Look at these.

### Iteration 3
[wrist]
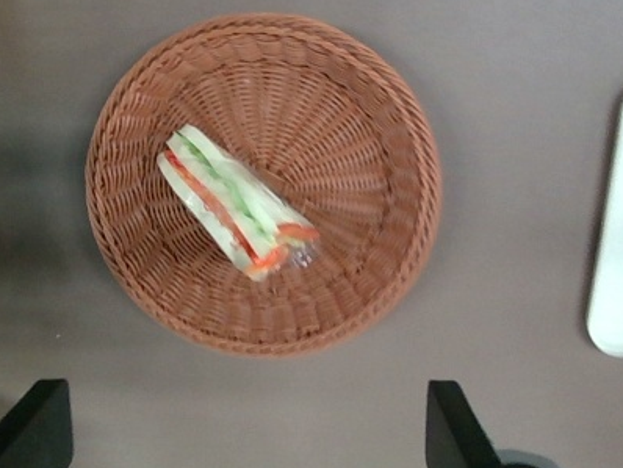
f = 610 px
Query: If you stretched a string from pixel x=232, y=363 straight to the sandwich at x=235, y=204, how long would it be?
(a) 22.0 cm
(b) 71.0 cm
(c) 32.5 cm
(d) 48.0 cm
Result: (a)
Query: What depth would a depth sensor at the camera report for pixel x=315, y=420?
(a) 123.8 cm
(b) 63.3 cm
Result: (b)

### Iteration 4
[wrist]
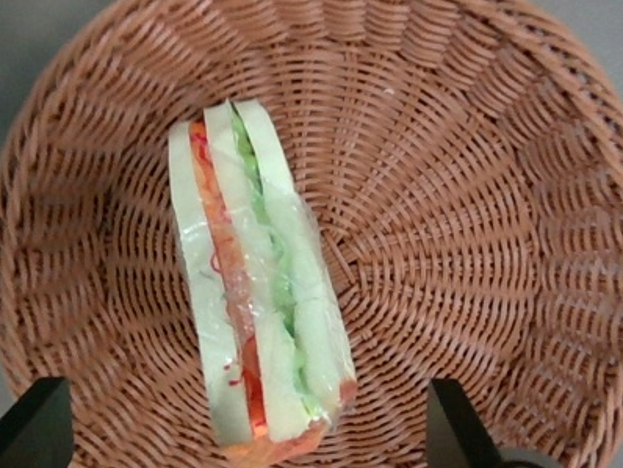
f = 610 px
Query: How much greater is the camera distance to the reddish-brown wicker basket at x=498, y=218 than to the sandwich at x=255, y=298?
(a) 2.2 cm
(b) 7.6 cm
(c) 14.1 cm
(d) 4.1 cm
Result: (b)
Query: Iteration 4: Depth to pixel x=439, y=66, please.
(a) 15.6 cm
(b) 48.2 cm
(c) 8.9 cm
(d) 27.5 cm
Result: (d)
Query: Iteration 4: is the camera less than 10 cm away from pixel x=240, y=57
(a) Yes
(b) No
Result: (b)
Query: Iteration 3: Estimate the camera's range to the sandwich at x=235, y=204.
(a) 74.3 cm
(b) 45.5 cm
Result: (b)
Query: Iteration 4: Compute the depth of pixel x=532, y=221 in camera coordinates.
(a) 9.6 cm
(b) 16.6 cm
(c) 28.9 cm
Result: (c)
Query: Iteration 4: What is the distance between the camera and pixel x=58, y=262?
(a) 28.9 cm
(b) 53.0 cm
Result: (a)
